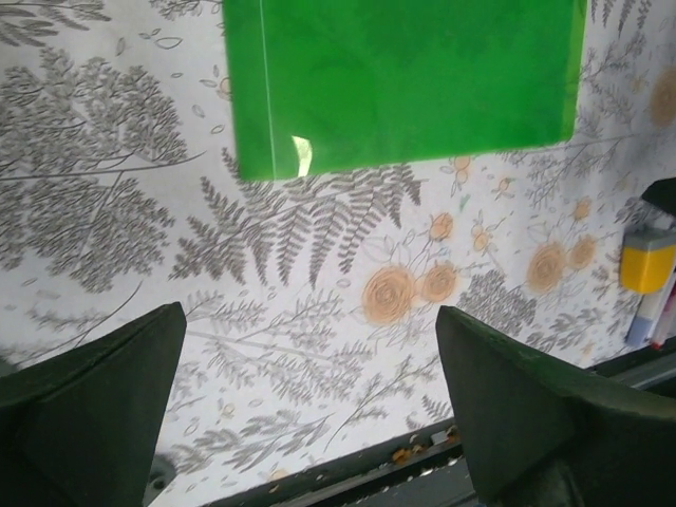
Tell me how far into the scene the eraser near (649, 259) sits, measured from the camera. Tell me briefly.
Approximately 38.8 centimetres.
What's the distance to the point at (81, 116) from the camera position? Tell me briefly.
Maybe 19.3 centimetres.
Of the point at (623, 249) and the point at (119, 136), which lies nearer to the camera? Tell me briefly.
Should be the point at (119, 136).
Need depth of the point at (321, 421) from the camera. Tell me briefly.
Close to 29.8 centimetres.
